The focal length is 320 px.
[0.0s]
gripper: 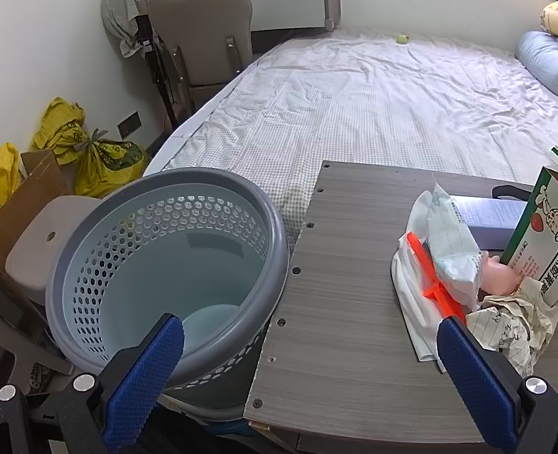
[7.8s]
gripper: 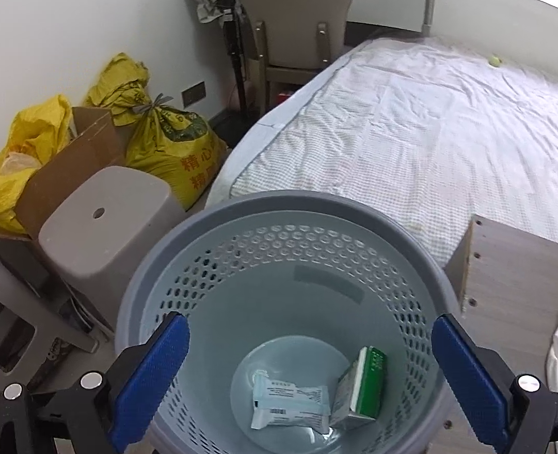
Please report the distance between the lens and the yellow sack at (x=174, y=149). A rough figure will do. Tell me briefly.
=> Approximately 1.14 metres.
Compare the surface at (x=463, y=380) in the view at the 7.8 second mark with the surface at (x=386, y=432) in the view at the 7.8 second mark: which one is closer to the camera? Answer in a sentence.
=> That would be the surface at (x=463, y=380) in the view at the 7.8 second mark.
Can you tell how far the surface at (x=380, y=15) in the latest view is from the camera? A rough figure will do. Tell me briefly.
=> Looks like 1.06 metres.
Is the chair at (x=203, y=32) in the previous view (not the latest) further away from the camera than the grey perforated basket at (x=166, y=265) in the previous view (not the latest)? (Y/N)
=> Y
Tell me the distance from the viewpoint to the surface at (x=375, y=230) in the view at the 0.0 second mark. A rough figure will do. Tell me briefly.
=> 0.31 metres, roughly.
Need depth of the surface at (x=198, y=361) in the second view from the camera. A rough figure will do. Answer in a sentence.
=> It's roughly 0.32 metres from the lens.
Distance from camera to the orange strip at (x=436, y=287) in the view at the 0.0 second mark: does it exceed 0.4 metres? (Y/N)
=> N
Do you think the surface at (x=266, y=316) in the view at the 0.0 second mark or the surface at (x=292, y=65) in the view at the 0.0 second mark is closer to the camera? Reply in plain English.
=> Looks like the surface at (x=266, y=316) in the view at the 0.0 second mark.
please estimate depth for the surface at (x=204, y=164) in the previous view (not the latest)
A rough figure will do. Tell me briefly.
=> Maybe 0.60 metres.
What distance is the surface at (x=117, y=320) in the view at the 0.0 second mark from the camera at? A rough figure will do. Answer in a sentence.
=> The surface at (x=117, y=320) in the view at the 0.0 second mark sits about 0.37 metres away.
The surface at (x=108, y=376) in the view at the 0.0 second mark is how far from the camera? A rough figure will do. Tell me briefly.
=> Around 0.07 metres.
